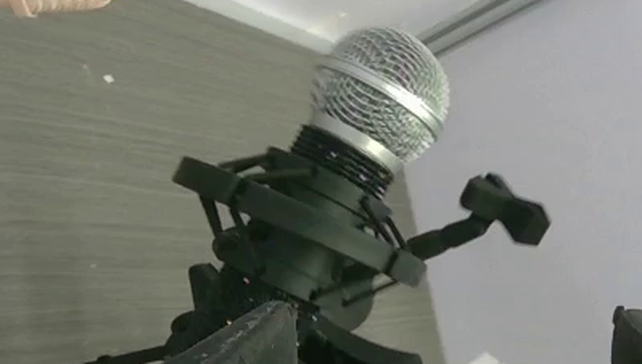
The range from the camera to the spot at (31, 2) is twelve inches.
Comparing the spot at (517, 224) and the spot at (460, 284), the smaller distance from the camera belongs to the spot at (517, 224).
The spot at (430, 41) appears at a camera distance of thirty-five inches.
The 3D distance between the spot at (31, 2) and the spot at (506, 47) comes to twenty-six inches.
Measured from the camera, the spot at (213, 289) is fourteen inches away.
From the lens, the spot at (470, 18) is about thirty-four inches away.
